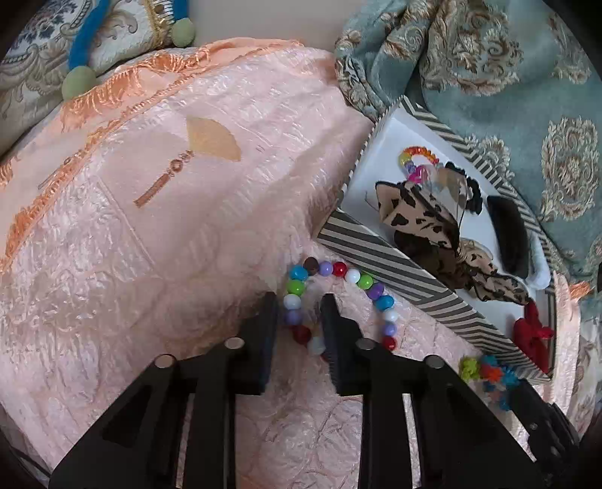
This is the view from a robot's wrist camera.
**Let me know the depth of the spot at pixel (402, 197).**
Roughly 9.6 centimeters

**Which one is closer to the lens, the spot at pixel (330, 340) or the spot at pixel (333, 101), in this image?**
The spot at pixel (330, 340)

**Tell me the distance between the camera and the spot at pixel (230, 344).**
Roughly 7.6 centimeters

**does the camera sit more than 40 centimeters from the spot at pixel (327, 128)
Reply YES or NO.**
NO

